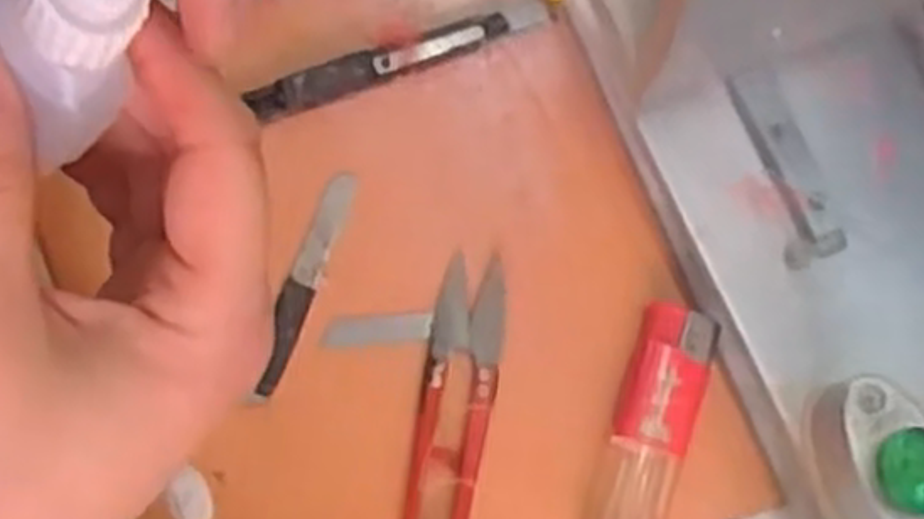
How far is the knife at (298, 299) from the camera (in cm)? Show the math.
Opposite edges: (346, 171), (256, 398)
True span across the line of sight ~ 7.7 cm
Apparent span = sqrt((346 - 256)**2 + (398 - 171)**2) = 244 px
Focal length ~ 1260 px
Distance from the camera = focal length * true span / apparent span = 1260 * 7.7 / 244 = 39.8 cm
